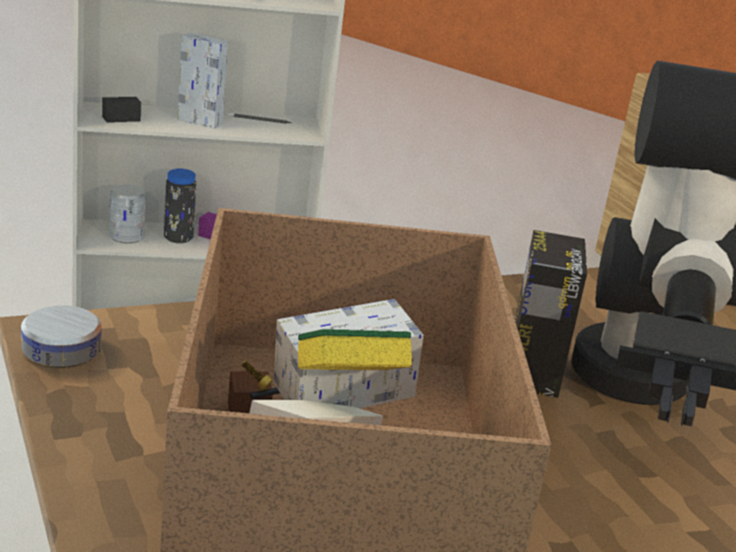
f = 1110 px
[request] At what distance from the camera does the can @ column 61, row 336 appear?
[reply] 3.9 feet.
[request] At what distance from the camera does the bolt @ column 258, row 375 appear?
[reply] 3.6 feet.
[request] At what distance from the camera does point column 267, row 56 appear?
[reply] 7.7 feet.
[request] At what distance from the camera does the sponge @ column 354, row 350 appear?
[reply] 3.2 feet.
